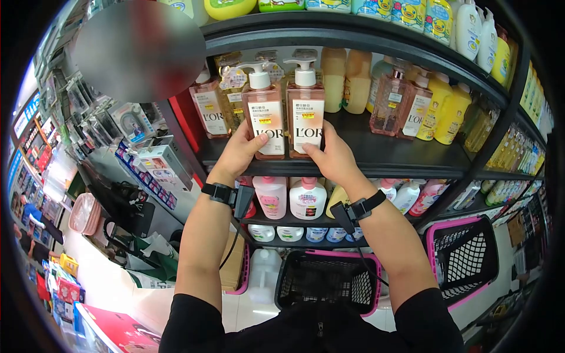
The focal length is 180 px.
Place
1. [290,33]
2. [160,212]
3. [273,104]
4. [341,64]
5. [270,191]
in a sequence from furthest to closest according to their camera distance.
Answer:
1. [160,212]
2. [270,191]
3. [341,64]
4. [273,104]
5. [290,33]

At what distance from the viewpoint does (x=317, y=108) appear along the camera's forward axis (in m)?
0.307

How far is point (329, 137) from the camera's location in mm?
352

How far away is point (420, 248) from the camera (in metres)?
0.247

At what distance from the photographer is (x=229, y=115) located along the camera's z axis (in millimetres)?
420

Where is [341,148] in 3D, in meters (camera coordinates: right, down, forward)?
(0.115, -0.050, 0.345)

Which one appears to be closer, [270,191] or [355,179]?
[355,179]

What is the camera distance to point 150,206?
0.798 meters

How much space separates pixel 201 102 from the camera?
382 mm

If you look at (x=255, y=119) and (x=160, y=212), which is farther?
(x=160, y=212)

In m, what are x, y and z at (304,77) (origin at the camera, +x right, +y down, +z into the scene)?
(0.035, -0.163, 0.275)

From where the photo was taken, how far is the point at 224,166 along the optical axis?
34.7cm

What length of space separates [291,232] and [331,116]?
57.6cm

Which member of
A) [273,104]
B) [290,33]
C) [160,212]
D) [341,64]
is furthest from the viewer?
[160,212]

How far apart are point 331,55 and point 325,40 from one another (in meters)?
0.224

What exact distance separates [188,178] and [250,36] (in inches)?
17.90

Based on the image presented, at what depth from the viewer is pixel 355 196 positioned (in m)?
0.320

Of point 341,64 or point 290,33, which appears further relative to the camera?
point 341,64

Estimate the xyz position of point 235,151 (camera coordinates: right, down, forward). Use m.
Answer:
(-0.094, -0.043, 0.347)

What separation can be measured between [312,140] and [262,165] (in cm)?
13.9

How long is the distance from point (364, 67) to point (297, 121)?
267 mm

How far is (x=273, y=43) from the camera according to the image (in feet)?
0.689

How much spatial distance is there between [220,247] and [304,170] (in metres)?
0.260
